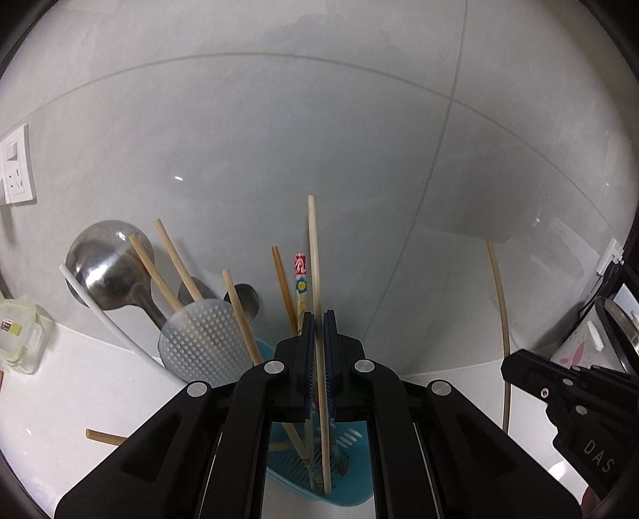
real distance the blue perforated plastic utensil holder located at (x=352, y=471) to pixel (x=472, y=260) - 0.238 metres.
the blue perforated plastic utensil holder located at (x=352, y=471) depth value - 0.174 metres.
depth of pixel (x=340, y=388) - 0.073 metres.
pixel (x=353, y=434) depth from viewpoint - 0.184 metres.
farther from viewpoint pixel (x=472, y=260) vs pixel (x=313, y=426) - Pixel (x=472, y=260).
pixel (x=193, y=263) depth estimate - 0.186 metres.
